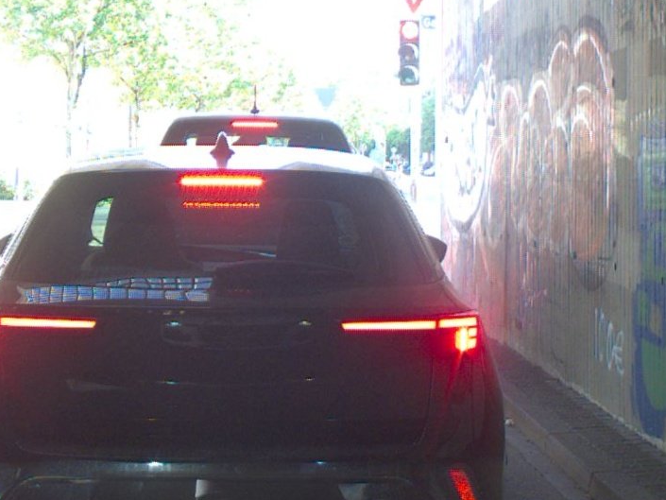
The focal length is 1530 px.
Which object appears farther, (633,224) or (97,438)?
(633,224)

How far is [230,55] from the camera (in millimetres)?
76901

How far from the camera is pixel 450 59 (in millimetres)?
15334

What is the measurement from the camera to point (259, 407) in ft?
13.7

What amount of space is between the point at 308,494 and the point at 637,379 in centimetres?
458

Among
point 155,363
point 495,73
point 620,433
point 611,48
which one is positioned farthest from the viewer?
point 495,73

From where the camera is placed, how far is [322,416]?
4.44 metres

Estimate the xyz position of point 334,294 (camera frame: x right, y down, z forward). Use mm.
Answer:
(5, 122, 4433)

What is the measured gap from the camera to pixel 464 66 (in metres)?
14.4

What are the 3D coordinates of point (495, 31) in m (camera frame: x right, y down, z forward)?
(1.36, -1.74, 12.77)

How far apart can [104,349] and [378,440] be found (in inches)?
32.2

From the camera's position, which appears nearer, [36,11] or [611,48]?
[611,48]

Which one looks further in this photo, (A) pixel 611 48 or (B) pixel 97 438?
(A) pixel 611 48

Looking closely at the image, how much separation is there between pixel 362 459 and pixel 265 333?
0.43 meters

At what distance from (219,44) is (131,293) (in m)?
73.9

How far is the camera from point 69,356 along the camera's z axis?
14.1 feet

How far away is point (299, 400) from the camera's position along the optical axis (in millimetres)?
4296

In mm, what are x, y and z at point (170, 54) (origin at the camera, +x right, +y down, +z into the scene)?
(-6456, -7386, 60177)

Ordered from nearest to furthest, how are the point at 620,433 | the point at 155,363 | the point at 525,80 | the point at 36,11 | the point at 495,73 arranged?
1. the point at 155,363
2. the point at 620,433
3. the point at 525,80
4. the point at 495,73
5. the point at 36,11

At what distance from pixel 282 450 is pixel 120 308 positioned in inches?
23.2

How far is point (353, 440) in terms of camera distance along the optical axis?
440 cm

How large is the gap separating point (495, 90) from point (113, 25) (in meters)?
49.6

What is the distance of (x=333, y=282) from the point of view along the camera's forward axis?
443 centimetres
